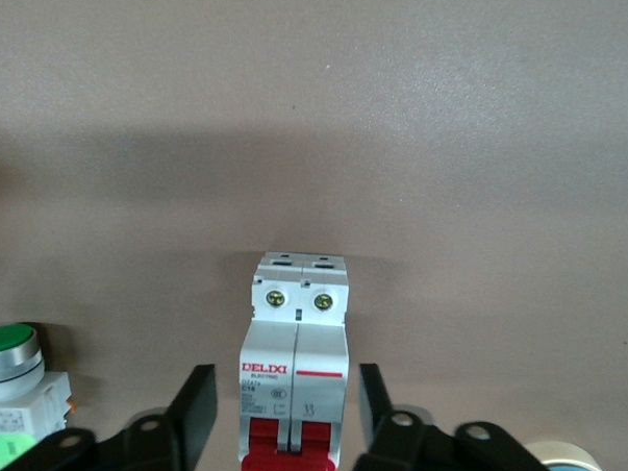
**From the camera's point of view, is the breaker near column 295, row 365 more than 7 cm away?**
yes

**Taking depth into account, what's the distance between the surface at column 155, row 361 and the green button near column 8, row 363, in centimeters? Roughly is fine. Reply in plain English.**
~6 cm

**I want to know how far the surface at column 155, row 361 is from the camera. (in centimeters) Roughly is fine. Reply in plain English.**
Around 21 cm.

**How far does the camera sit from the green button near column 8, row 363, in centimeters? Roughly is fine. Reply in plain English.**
19 cm from the camera.

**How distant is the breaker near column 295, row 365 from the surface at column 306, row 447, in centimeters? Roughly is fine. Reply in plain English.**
Approximately 3 cm.

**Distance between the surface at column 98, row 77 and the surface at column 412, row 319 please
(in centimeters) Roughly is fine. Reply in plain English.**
18 cm

